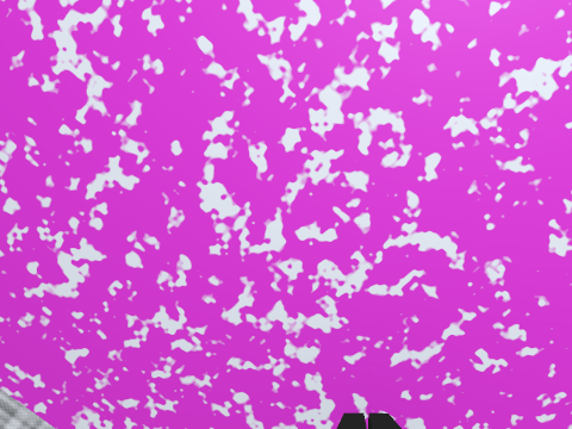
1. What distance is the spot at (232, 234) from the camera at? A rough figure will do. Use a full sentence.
The distance from the camera to the spot at (232, 234) is 4 inches.
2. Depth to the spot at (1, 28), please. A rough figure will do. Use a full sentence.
By my estimate, the spot at (1, 28) is 3 inches from the camera.
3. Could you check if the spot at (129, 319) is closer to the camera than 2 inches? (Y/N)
N.
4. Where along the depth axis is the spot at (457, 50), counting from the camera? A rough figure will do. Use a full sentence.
The range from the camera to the spot at (457, 50) is 3 inches.
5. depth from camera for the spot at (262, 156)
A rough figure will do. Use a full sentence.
The z-distance from the camera to the spot at (262, 156) is 3 inches.
